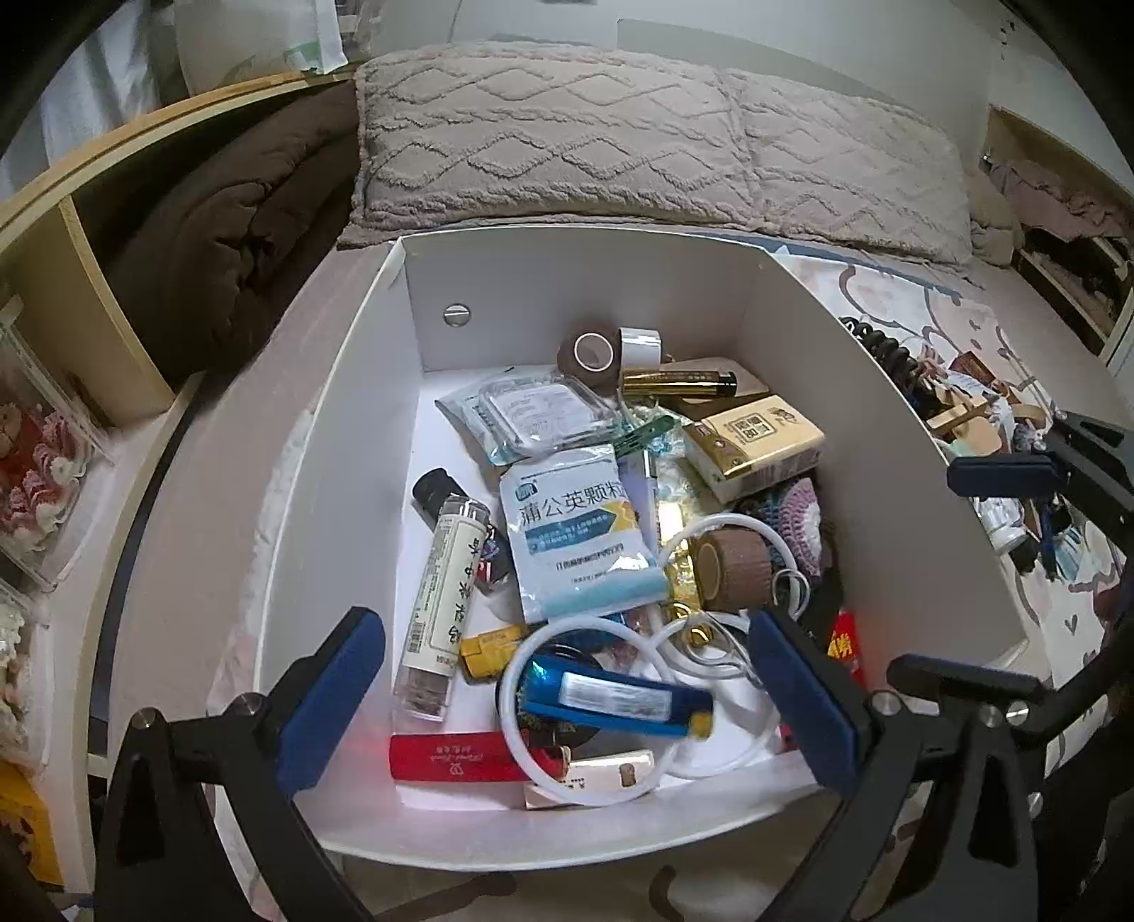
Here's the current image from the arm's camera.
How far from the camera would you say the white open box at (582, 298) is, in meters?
0.287
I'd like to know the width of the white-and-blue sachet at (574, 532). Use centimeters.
6.0
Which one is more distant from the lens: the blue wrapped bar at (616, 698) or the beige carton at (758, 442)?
beige carton
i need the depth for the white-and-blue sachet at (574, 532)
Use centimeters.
20.5
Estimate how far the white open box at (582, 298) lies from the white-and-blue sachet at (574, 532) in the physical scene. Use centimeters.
17.4
